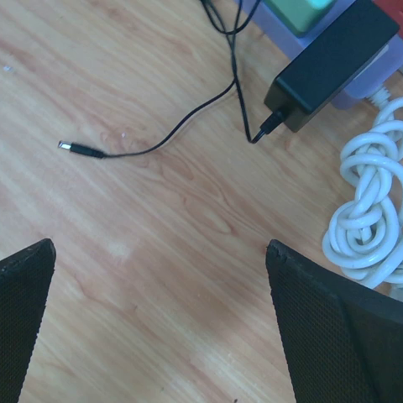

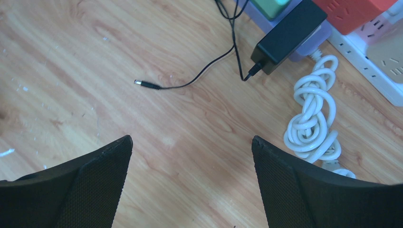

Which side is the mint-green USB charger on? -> right
